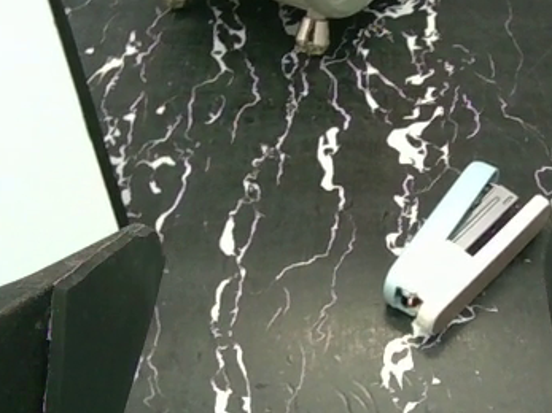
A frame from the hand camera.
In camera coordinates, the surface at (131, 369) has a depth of 6 in.
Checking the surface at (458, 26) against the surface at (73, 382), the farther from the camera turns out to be the surface at (458, 26).
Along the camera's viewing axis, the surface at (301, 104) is 19 in out.
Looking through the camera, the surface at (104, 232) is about 15 in away.
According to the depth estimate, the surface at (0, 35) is 13 in from the camera.
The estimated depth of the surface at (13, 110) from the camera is 14 in.
